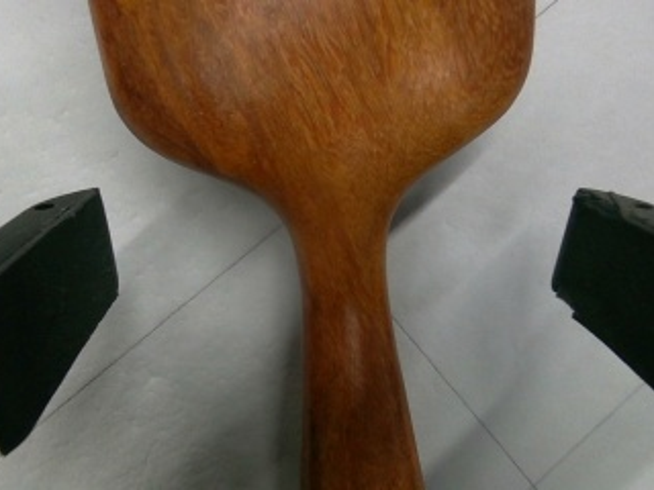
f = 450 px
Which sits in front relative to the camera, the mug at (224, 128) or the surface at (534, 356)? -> I don't see the mug anywhere in the frame.
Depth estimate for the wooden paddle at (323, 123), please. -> 2.6in.
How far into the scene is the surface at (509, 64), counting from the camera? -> 2.8in.
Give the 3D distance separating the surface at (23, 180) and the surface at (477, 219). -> 4.5in.
